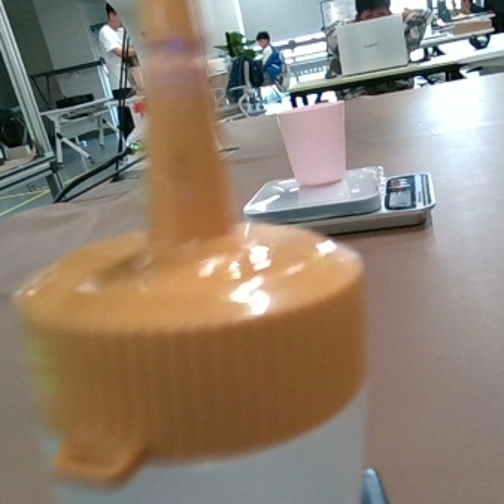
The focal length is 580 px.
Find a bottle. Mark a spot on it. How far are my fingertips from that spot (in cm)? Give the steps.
Where the fingertips would meet: pixel (248, 495), depth ≈ 16.4 cm
Bottle: pixel (209, 419), depth ≈ 7.9 cm
Ahead = object depth - fingertip depth = 7.9 - 16.4 = -8.5 cm
Right of the fingertips ≈ 0.0 cm
Down from the fingertips ≈ -4.1 cm
Total distance = sqrt(ahead^2 + right^2 + down^2) = sqrt((-8.5)^2 + 0.0^2 + (-4.1)^2) = 9.4 cm
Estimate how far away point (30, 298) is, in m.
0.087
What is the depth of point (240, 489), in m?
0.083
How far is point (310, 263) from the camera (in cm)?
8.8
